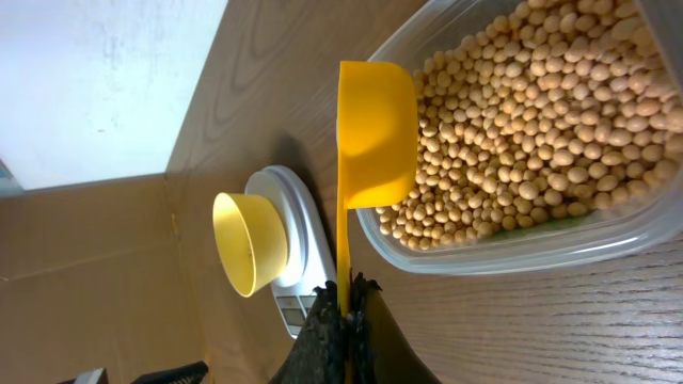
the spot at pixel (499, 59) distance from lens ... 158 mm.
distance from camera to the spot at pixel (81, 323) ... 910 mm.
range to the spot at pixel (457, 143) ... 180 mm.
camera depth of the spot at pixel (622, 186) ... 130 mm.
